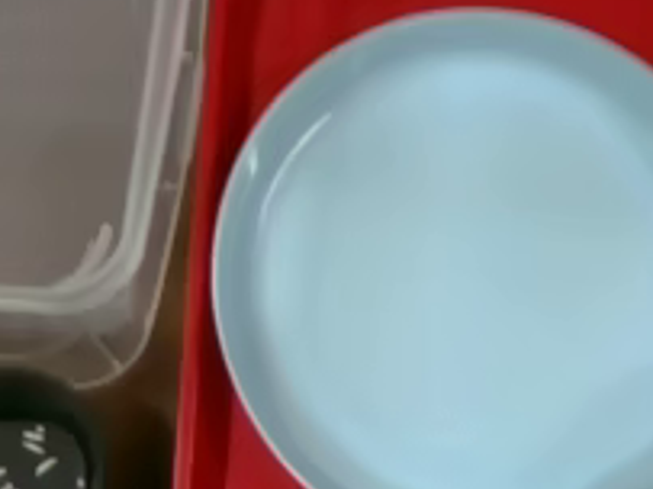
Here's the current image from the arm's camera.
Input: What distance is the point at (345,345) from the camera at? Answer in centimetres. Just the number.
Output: 34.2
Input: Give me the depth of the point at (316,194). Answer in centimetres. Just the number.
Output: 35.2
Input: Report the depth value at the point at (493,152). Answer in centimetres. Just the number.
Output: 36.3
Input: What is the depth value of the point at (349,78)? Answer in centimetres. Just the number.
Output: 35.4
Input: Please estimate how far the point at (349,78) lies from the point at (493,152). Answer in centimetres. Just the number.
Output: 5.6
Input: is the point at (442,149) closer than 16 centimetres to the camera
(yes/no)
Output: No
